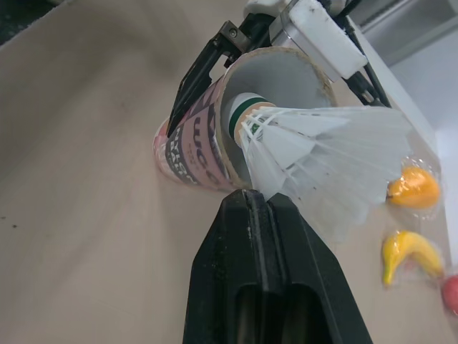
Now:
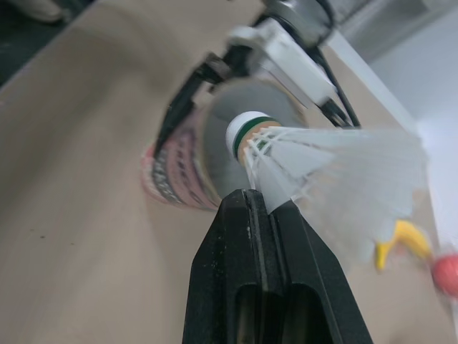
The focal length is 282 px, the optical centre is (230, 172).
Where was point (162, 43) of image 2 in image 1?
[170, 22]
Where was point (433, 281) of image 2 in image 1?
[442, 300]
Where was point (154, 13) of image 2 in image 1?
out of view
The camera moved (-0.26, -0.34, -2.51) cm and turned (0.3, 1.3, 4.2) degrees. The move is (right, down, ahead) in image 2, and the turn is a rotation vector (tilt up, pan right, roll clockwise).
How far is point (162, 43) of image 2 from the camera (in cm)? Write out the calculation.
Match in image 1: (170, 22)
Lens distortion: small
With the camera's turn undone = (170, 22) rotated by (-0.3, -1.3, -4.2) degrees = (153, 28)
Disparity in y = 28 - 43 = -15 px
Pixels from centre = 28 - 172 = -144 px
Depth = (focal length * move down - pixels from centre * move ahead) / disparity = (282 * (-0.34) - (-144) * (-2.51)) / (-15) = (-95.88 - 361.44) / (-15) = -457.32 / (-15) = 30.5 cm
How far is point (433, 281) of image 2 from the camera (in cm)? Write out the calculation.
Match in image 1: (442, 300)
Lens distortion: small
With the camera's turn undone = (442, 300) rotated by (-0.3, -1.3, -4.2) degrees = (441, 284)
Disparity in x = 441 - 433 = 8 px, too small to triangulate
Depth ≈ 52.4 cm
